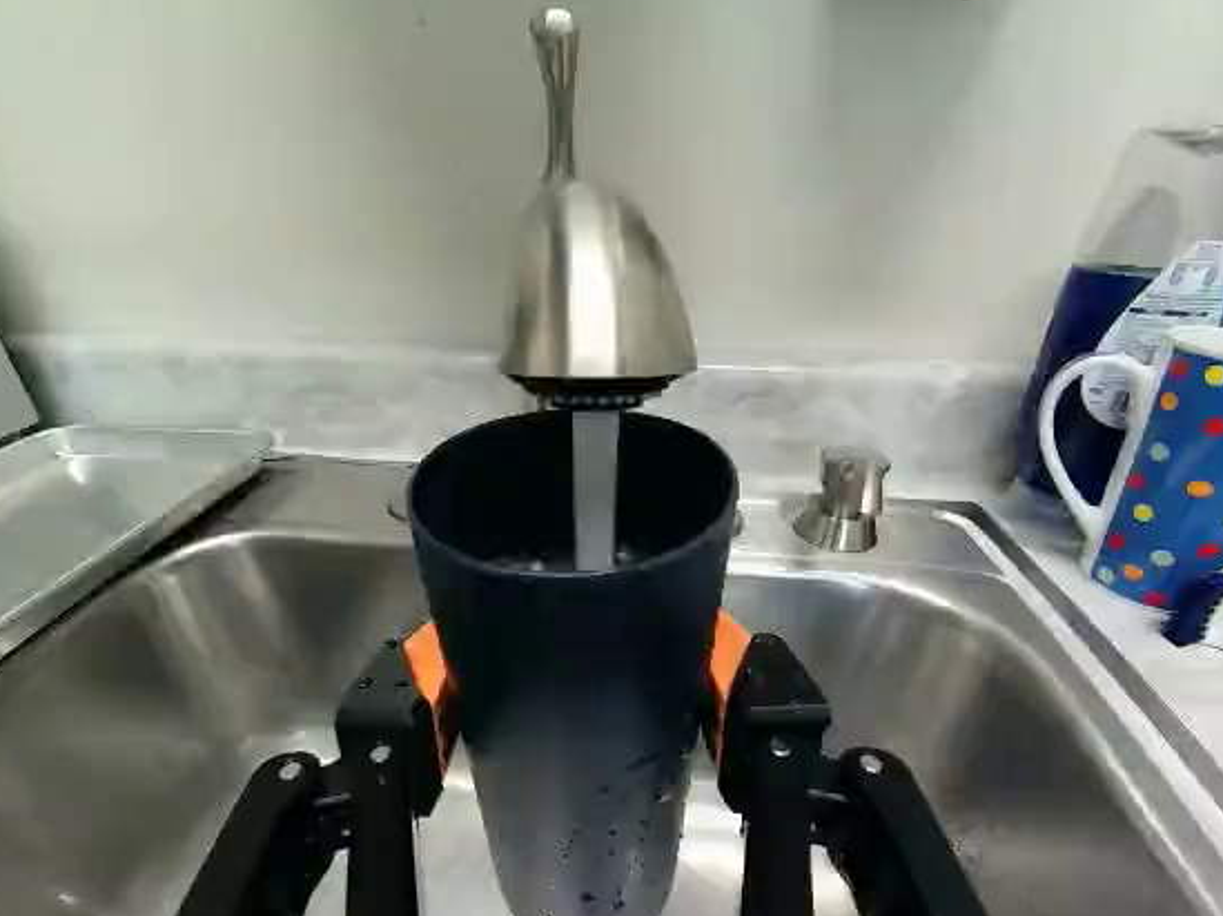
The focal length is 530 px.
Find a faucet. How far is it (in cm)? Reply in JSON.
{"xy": [598, 299], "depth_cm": 12.8}
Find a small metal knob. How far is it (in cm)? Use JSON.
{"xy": [849, 502], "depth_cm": 34.3}
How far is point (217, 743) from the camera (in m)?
0.398
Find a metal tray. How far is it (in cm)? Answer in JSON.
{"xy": [45, 533], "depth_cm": 38.8}
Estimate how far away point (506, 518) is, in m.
0.151
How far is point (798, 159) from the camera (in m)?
0.354
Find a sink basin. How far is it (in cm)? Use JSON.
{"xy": [246, 703], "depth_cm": 41.4}
